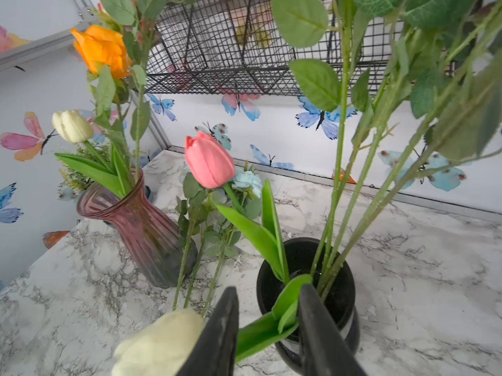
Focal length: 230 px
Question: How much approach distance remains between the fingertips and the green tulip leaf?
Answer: Approx. 0.040 m.

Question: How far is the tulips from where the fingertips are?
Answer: Approx. 0.113 m.

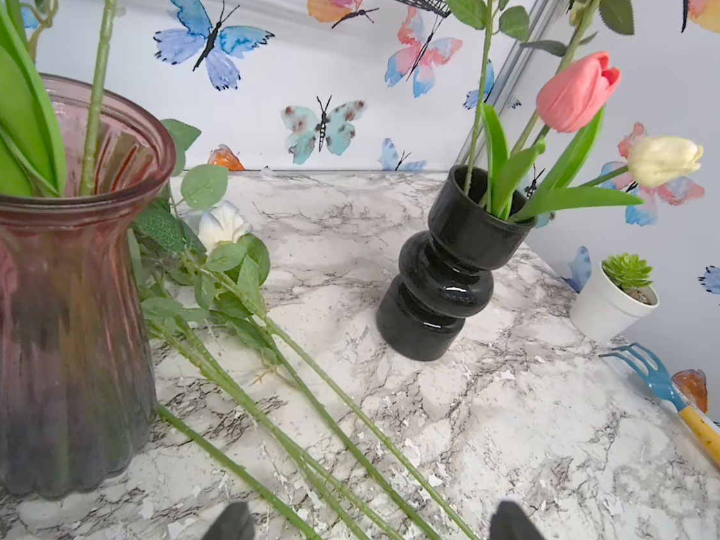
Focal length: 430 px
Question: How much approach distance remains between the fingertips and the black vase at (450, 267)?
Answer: Approx. 0.312 m.

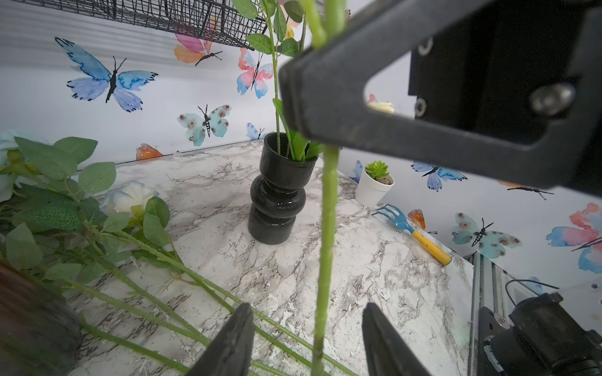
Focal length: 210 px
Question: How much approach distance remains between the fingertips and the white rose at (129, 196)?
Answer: Approx. 0.230 m.

